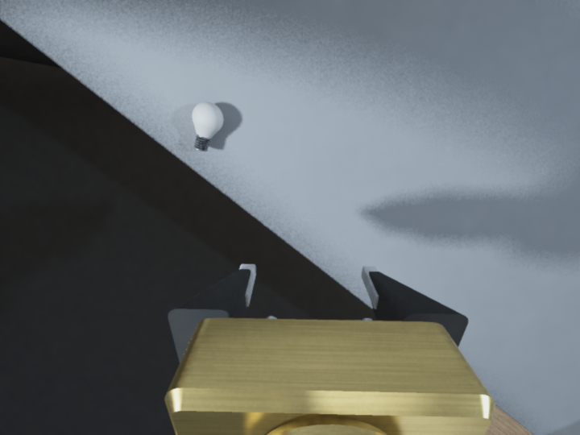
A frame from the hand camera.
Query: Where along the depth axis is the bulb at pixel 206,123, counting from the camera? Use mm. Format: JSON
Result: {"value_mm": 191}
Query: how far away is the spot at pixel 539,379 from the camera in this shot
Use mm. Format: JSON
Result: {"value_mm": 362}
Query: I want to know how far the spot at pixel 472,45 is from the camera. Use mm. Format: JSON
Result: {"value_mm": 193}
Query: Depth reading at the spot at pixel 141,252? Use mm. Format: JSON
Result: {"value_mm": 365}
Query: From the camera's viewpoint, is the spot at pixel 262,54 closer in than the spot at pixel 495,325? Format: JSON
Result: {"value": true}
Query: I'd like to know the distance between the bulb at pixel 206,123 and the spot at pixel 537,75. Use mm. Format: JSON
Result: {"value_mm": 273}
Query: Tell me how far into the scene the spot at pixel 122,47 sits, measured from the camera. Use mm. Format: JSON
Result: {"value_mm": 190}
